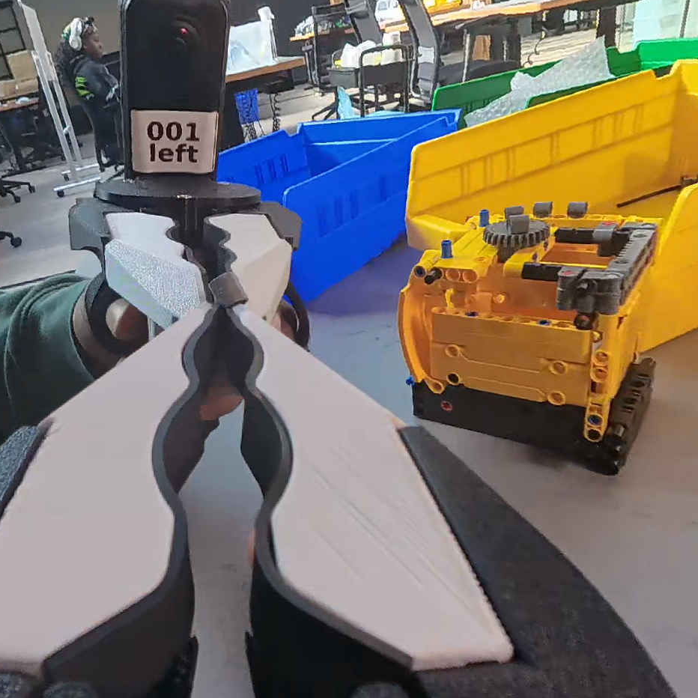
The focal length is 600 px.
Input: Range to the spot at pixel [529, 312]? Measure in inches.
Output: I'd say 12.2 in.
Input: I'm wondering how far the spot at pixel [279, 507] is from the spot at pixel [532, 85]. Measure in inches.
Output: Around 26.0 in, point to point.
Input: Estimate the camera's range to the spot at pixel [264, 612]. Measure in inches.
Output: Estimated at 2.9 in.
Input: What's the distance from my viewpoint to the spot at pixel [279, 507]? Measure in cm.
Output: The camera is 8.1 cm from the spot at pixel [279, 507].
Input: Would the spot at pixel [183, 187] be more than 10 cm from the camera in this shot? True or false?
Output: True.
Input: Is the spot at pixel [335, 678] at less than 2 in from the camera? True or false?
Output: False.
